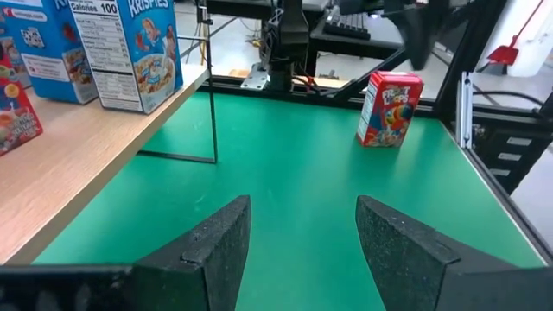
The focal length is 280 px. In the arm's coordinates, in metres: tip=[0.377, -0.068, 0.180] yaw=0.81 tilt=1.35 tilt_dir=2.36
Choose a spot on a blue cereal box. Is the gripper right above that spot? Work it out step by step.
Blue cereal box: pixel (127, 27)
Going straight down, the gripper lands: below the picture
Gap right in the picture ≈ -0.120 m
Gap up in the picture ≈ 0.130 m
Picture right, in the arm's axes = (cos(yaw), sin(yaw)) = (cos(0.81), sin(0.81)) = (0.689, 0.724)
Picture up, in the arm's axes = (-sin(yaw), cos(yaw)) = (-0.724, 0.689)
Move = gap right × picture right + gap up × picture up = -0.120 × (0.689, 0.724) + 0.130 × (-0.724, 0.689) = (-0.177, 0.003) m
New position = tip + move = (0.377, -0.068) + (-0.177, 0.003) = (0.200, -0.065) m
Distance to move = √((-0.177)² + 0.003²) = 0.177 m
Lined up (within 0.02 m)? 0.177 ≥ 0.02, so no
